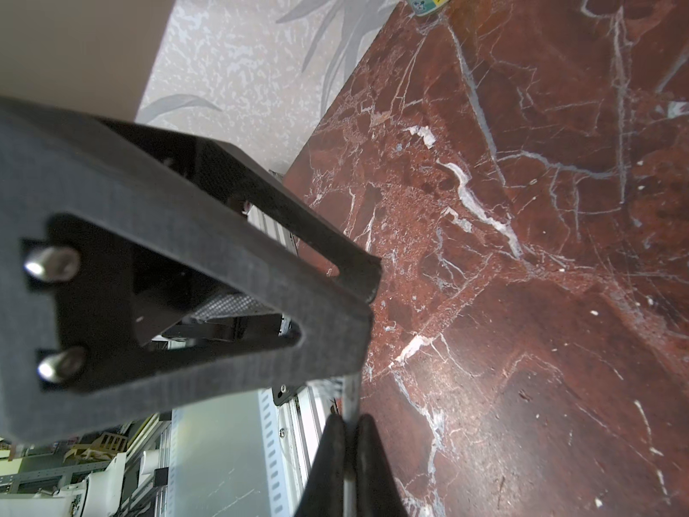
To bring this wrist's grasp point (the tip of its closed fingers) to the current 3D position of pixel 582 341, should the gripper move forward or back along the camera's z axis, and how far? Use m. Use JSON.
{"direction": "forward", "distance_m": 0.085}

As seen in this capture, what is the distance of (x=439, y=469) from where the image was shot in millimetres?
223

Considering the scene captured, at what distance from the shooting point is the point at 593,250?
18.7 cm

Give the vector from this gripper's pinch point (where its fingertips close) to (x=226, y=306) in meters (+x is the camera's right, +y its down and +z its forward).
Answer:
(-0.050, -0.032, 0.026)

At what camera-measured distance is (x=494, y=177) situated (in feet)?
0.811

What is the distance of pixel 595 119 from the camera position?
0.667ft

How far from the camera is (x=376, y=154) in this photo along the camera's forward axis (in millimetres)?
369

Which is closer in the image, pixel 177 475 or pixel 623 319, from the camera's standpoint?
pixel 623 319

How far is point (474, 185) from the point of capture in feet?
0.850

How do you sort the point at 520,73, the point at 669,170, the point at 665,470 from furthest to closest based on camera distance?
the point at 520,73
the point at 669,170
the point at 665,470

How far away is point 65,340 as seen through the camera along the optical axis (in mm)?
62

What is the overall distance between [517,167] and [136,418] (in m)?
0.273

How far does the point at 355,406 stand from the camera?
90 millimetres

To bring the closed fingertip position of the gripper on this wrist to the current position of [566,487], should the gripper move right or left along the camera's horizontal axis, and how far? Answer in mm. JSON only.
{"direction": "right", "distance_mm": 130}

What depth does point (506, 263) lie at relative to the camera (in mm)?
224

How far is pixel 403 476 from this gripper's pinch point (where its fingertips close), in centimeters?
19.6

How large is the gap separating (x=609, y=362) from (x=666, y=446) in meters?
0.040

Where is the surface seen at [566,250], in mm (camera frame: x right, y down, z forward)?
(152, -5, 198)

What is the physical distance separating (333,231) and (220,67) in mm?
489

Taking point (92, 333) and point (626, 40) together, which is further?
point (626, 40)

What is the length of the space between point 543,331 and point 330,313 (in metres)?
0.194

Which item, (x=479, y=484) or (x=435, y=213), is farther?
(x=435, y=213)

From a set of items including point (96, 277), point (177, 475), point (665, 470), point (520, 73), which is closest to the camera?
point (96, 277)

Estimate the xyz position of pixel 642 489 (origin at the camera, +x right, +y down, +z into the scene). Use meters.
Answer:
(0.155, 0.112, 0.148)

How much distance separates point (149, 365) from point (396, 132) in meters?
0.346

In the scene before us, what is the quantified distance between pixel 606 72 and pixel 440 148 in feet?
0.422

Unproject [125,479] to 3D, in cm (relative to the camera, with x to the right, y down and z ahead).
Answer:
(-55.7, 52.4, 74.0)
